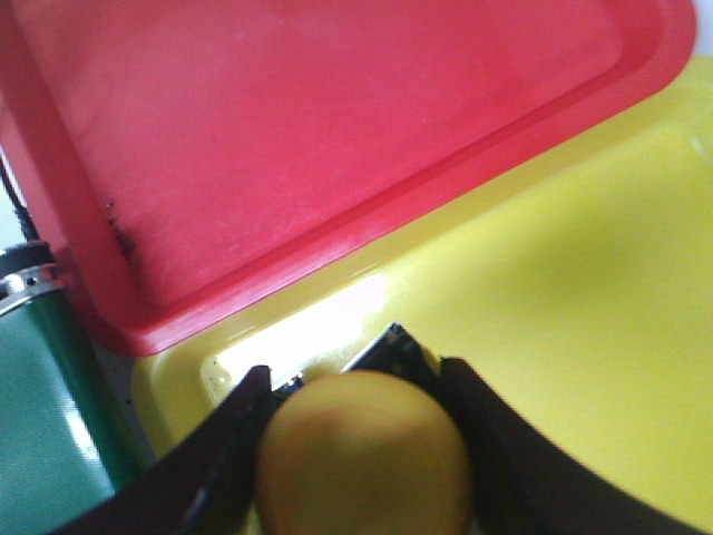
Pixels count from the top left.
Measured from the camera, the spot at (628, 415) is 27 centimetres away.
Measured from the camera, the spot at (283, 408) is 10 centimetres away.
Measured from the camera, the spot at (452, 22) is 29 centimetres away.
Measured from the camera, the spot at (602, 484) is 7 centimetres away.
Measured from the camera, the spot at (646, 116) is 27 centimetres away.
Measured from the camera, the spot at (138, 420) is 30 centimetres away.
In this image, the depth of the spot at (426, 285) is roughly 29 centimetres.
